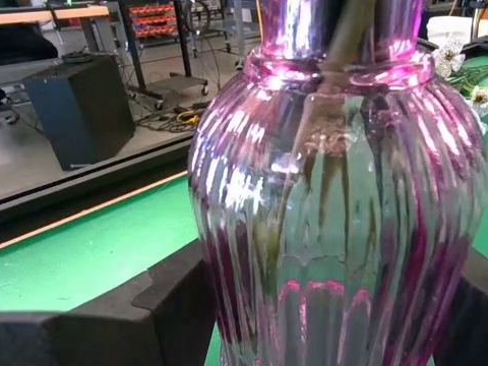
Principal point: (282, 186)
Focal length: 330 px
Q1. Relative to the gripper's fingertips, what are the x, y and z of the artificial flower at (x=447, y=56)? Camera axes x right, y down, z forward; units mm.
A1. (157, -150, 220)

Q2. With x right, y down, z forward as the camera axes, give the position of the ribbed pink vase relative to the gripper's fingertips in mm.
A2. (0, -22, -52)

